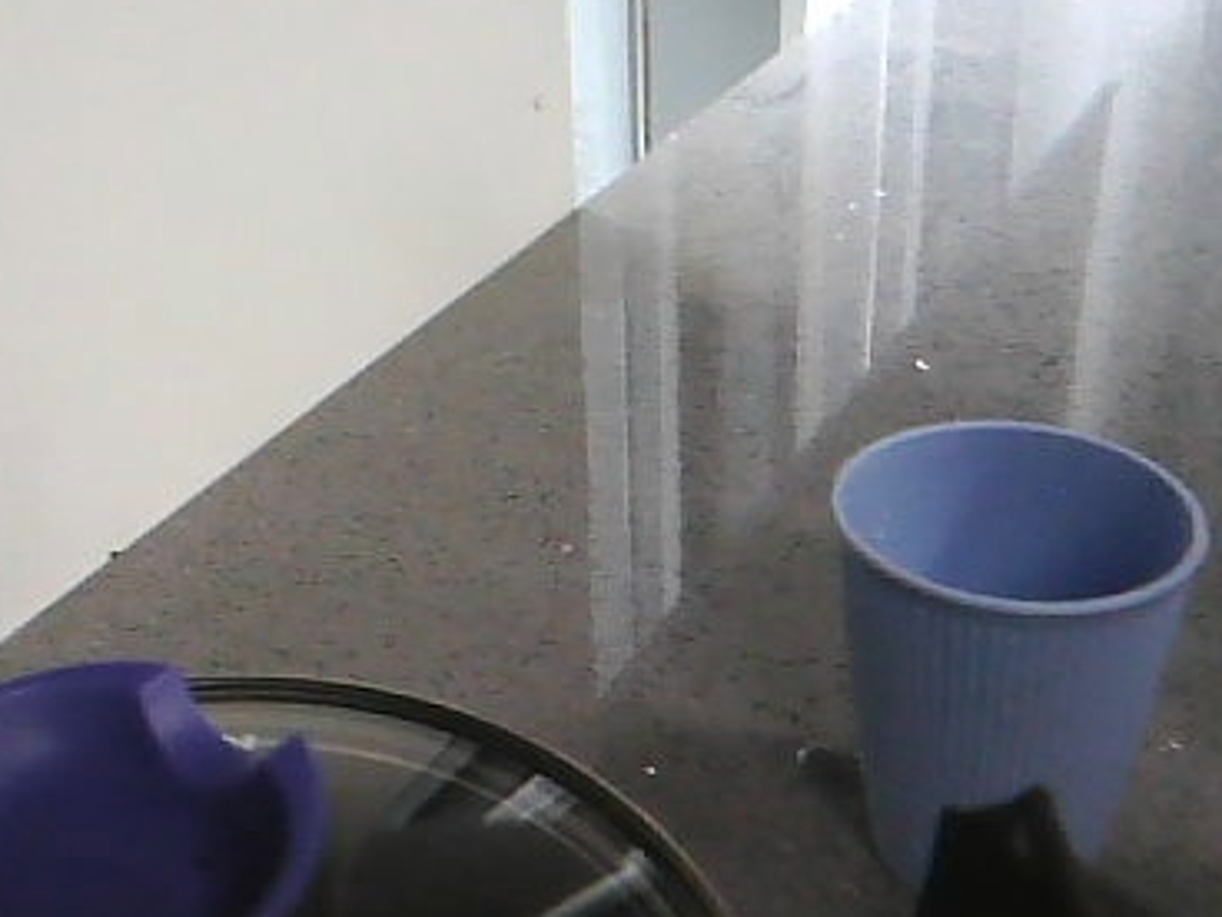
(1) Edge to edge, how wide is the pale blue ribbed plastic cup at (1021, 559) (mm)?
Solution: 73
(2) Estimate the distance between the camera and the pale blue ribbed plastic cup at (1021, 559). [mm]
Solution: 429
